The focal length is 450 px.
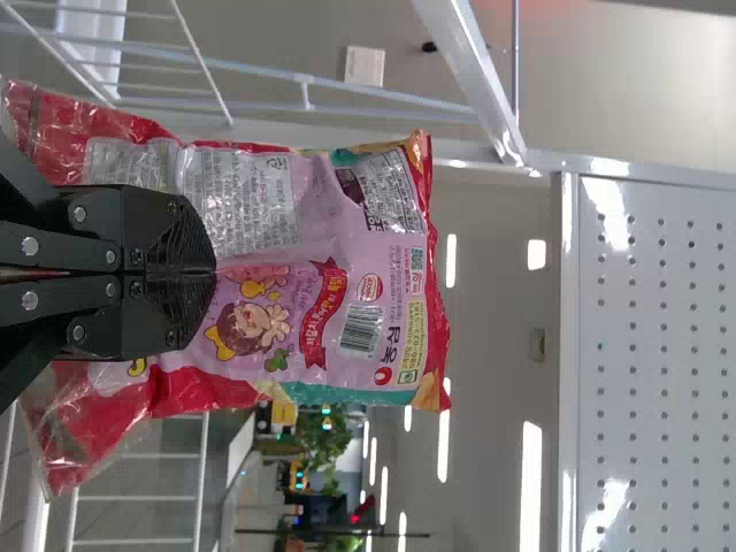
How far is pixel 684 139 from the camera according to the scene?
1.47m

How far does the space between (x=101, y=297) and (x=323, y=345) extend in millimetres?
111

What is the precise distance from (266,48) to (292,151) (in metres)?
1.33

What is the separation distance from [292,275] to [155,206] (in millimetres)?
73

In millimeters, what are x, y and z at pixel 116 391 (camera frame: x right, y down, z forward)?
(-114, 55, 204)

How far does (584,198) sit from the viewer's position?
1.103 ft

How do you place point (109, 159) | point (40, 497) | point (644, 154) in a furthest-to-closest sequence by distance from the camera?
1. point (644, 154)
2. point (40, 497)
3. point (109, 159)

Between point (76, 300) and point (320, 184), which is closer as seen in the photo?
point (76, 300)

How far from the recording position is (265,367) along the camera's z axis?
0.716ft

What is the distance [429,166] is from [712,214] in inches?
9.77

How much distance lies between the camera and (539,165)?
1.094 feet

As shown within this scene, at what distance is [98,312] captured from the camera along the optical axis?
13.3 centimetres

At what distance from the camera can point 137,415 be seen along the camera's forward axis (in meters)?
0.21

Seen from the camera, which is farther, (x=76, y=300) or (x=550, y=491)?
(x=550, y=491)

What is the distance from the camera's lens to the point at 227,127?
0.31 meters

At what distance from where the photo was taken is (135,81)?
1.34 metres

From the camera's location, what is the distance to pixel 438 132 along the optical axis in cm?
139.0

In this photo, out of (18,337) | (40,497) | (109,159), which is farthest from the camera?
(40,497)

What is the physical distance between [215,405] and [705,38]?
77.72 inches

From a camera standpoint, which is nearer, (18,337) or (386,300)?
(18,337)

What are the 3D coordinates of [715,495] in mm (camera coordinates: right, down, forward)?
(255, 164, 328)

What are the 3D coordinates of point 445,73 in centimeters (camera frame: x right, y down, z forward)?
(24.7, -62.7, 141.9)

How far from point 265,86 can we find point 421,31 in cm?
52.8
